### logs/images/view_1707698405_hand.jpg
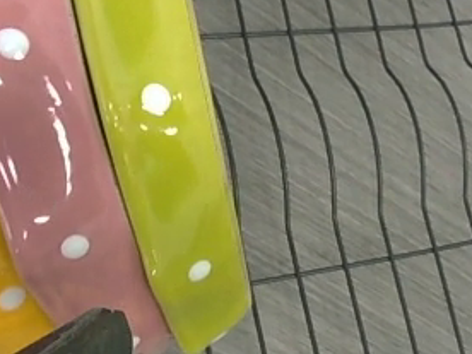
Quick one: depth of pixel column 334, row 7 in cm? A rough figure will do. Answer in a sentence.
From where the picture was taken, pixel column 334, row 7 is about 40 centimetres away.

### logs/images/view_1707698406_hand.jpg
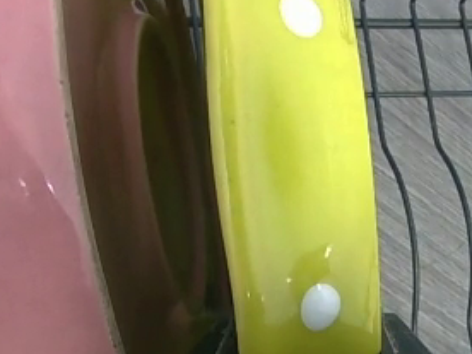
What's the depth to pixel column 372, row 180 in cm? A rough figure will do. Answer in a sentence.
The camera sees pixel column 372, row 180 at a depth of 11 centimetres.

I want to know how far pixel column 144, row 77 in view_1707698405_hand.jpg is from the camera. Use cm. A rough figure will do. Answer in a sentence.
The range from the camera to pixel column 144, row 77 in view_1707698405_hand.jpg is 17 centimetres.

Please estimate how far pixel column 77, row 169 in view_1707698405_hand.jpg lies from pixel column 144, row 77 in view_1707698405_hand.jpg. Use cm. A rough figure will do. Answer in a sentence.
A straight line from pixel column 77, row 169 in view_1707698405_hand.jpg to pixel column 144, row 77 in view_1707698405_hand.jpg would be 3 centimetres long.

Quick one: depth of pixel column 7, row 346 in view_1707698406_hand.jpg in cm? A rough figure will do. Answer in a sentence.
From where the picture was taken, pixel column 7, row 346 in view_1707698406_hand.jpg is about 10 centimetres away.

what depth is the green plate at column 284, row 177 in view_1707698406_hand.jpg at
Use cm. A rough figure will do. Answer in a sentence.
The depth of the green plate at column 284, row 177 in view_1707698406_hand.jpg is 11 centimetres.

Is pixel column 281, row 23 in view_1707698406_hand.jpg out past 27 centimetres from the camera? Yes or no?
no

